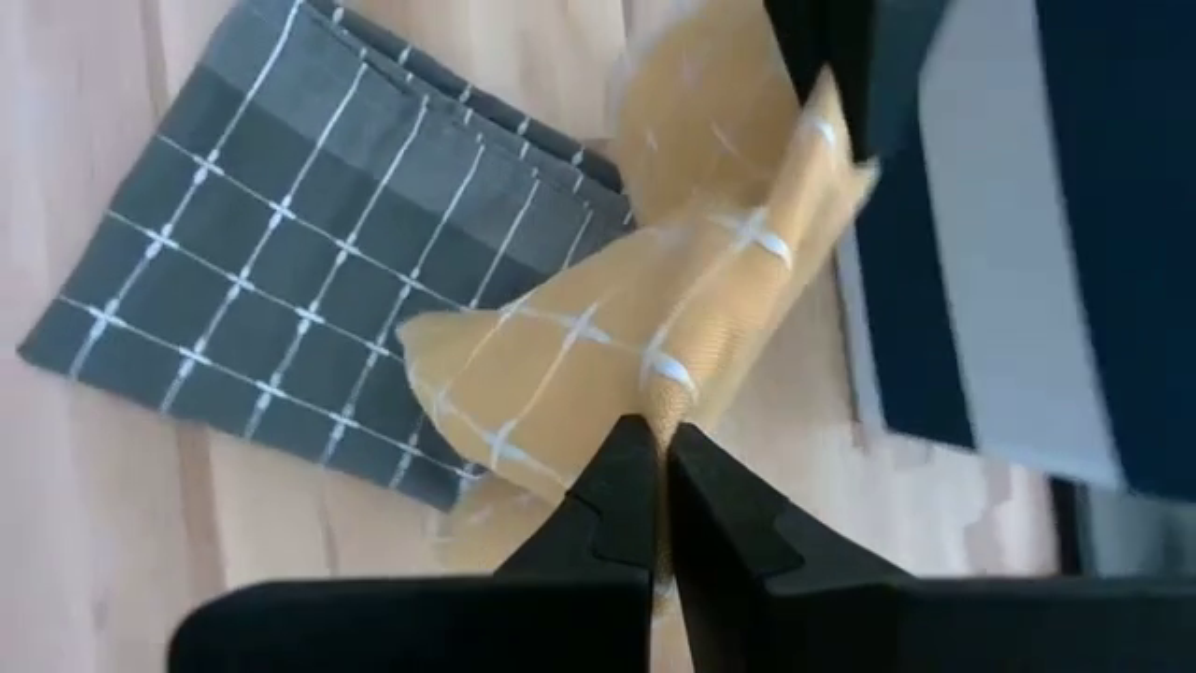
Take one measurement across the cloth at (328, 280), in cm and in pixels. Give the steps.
Real size ≈ 19.3 cm
Endpoints: (236, 434), (453, 76)
Size in the image = √((453 - 236)² + (434 - 76)²) = 419 px
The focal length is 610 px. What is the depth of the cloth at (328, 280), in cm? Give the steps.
Depth = focal length · real size / size in the image = 610 · 19.3 / 419 = 28.1 cm
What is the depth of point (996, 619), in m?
0.035
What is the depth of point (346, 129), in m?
0.277
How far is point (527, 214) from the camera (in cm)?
30.3
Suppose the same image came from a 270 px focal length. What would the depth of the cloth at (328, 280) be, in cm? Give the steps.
Depth = focal length · real size / size in the image = 270 · 19.3 / 419 = 12.4 cm
